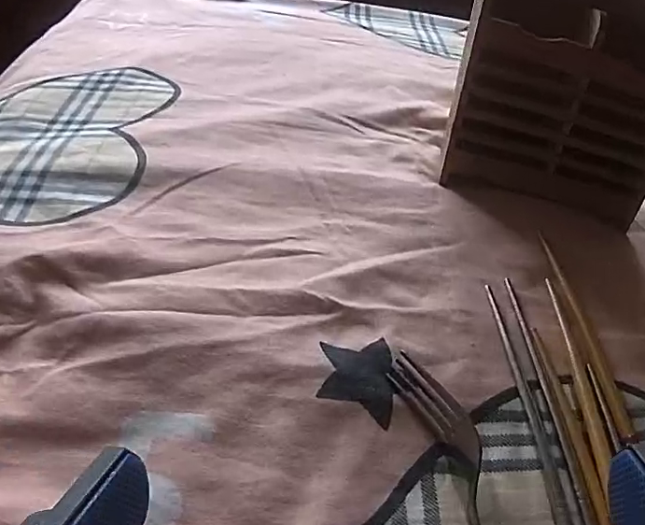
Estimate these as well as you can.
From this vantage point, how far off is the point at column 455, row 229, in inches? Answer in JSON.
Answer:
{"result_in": 13.1}
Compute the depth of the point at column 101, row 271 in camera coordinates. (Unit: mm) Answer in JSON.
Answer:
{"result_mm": 265}
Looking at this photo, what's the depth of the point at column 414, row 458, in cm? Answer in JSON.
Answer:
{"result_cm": 21.6}
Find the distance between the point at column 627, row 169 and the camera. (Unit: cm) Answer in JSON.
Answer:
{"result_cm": 33.8}
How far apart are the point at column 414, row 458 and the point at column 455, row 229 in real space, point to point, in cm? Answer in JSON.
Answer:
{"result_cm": 15.7}
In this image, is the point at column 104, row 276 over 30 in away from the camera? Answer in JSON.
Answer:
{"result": false}
